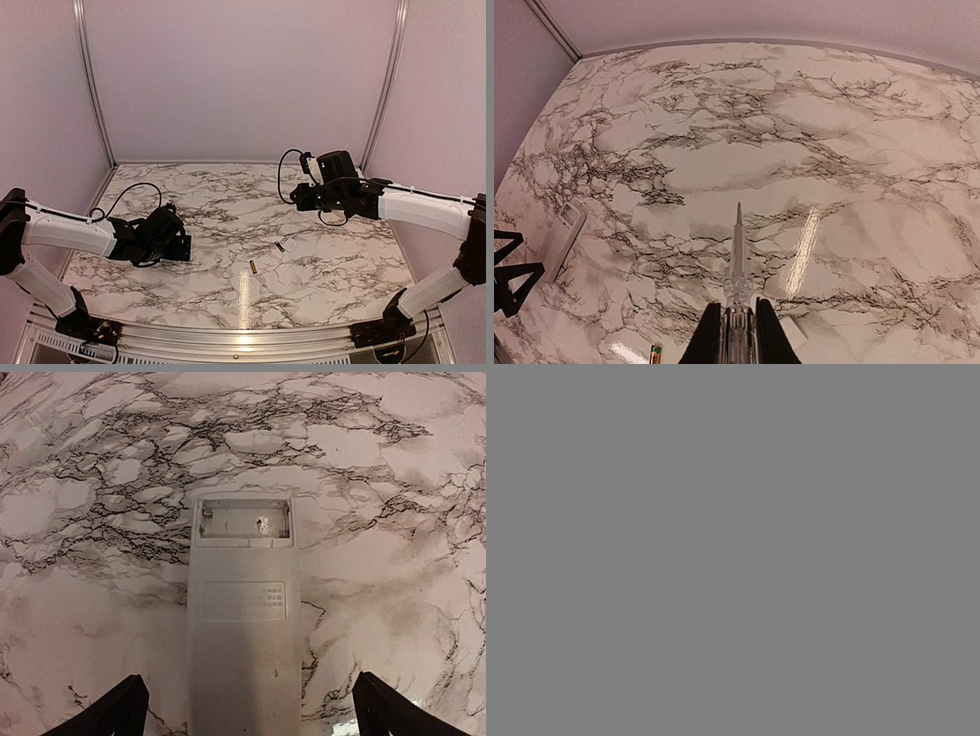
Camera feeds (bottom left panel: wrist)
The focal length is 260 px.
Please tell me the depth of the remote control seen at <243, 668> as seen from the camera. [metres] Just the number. 0.107
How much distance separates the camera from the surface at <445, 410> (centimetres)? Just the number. 18.5
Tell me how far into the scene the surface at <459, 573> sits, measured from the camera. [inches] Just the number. 5.4
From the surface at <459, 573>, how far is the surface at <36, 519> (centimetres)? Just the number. 31.3
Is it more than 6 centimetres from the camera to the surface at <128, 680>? yes
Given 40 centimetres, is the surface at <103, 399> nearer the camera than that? yes
